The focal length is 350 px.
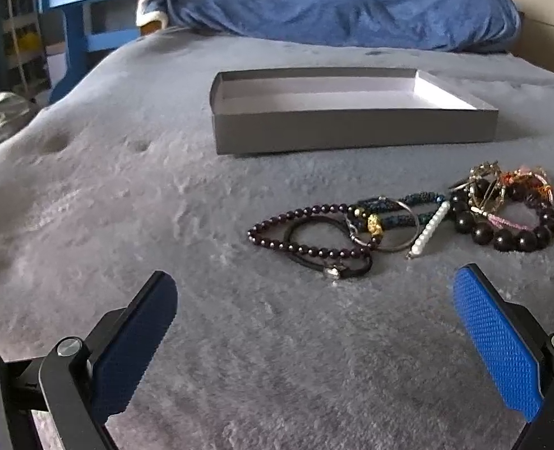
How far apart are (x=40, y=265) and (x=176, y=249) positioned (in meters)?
0.09

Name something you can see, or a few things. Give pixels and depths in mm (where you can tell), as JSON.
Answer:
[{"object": "black cord bracelet", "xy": [345, 266]}, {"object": "grey bed cover", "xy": [36, 232], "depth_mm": 202}, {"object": "gold bead", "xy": [375, 224], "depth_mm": 194}]

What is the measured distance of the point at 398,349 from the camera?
131 millimetres

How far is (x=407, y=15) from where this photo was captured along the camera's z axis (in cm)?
96.9

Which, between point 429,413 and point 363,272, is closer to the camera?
point 429,413

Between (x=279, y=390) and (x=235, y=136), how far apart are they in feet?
0.68

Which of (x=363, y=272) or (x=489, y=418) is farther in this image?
(x=363, y=272)

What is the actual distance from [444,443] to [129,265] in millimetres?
172

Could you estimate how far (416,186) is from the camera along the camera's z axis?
0.24 m

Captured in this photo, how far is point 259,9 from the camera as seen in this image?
3.271 feet

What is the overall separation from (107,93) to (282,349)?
18.54 inches

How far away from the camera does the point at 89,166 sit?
0.28 m

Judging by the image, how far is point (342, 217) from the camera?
0.719 ft

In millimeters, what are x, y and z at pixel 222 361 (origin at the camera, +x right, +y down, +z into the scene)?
(-23, 56, 133)

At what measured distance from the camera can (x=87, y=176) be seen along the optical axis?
26.4cm

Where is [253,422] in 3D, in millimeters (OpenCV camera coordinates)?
(-10, 72, 112)

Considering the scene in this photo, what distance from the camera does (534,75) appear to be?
0.68 m

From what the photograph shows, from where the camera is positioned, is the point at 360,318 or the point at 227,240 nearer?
the point at 360,318
